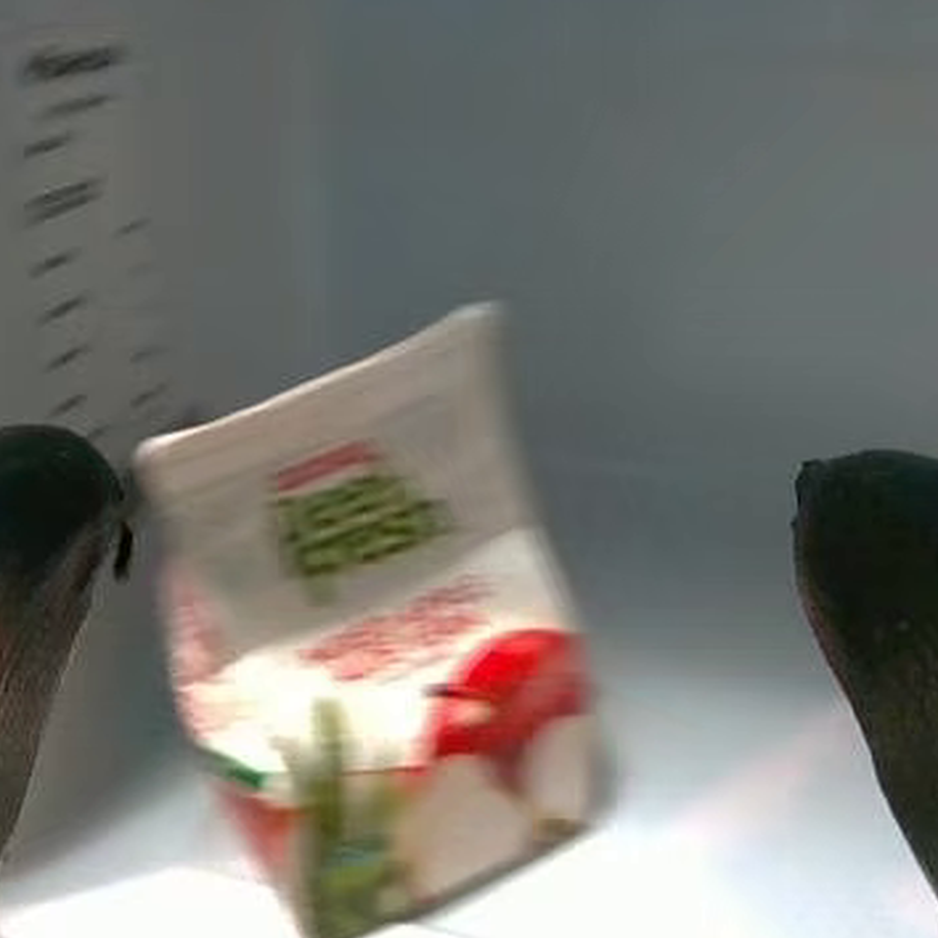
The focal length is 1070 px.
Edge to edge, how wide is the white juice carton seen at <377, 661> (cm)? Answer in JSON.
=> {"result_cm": 7.8}
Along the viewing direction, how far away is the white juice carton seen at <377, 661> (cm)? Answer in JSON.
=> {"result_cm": 20.2}
